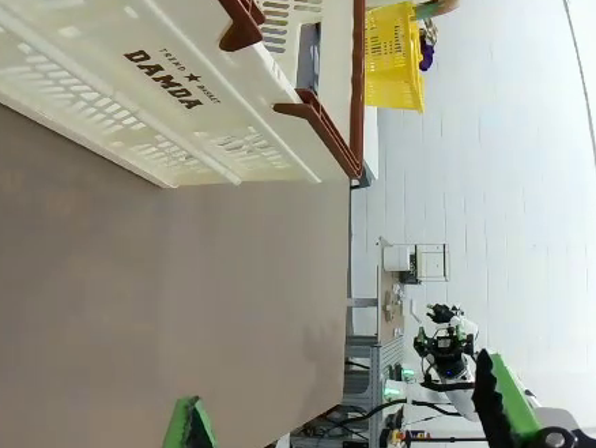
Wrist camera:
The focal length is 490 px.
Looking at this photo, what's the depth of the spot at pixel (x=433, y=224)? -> The spot at pixel (x=433, y=224) sits about 439 cm away.
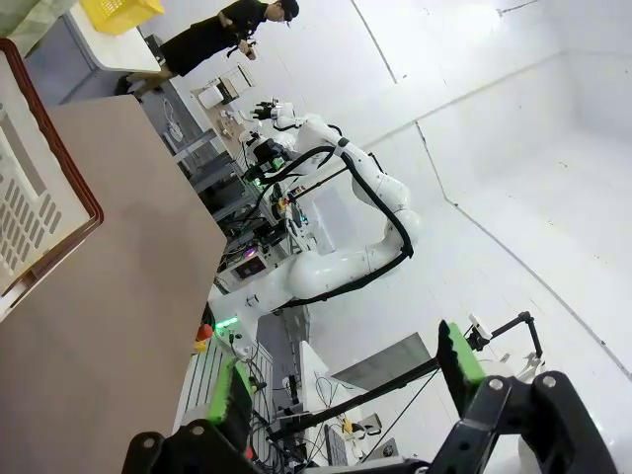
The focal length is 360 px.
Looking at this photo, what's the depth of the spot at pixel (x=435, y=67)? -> The spot at pixel (x=435, y=67) sits about 379 cm away.
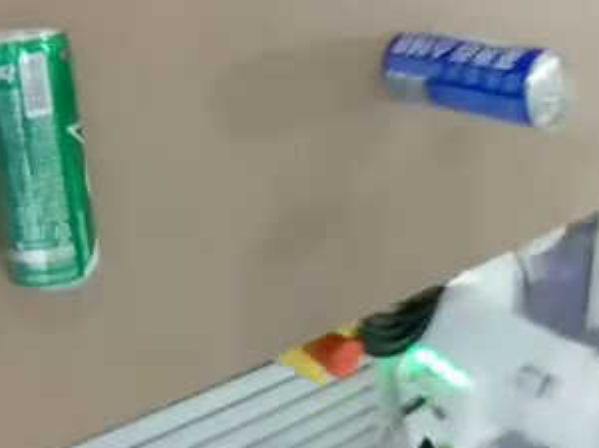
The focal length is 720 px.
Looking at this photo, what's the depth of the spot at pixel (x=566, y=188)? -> The spot at pixel (x=566, y=188) sits about 71 cm away.
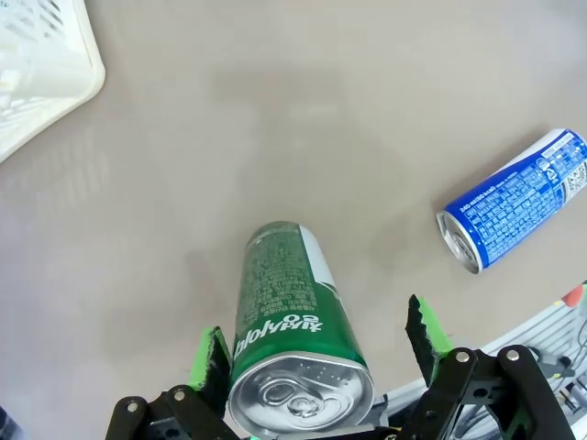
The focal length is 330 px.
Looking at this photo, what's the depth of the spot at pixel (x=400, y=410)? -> The spot at pixel (x=400, y=410) sits about 49 cm away.
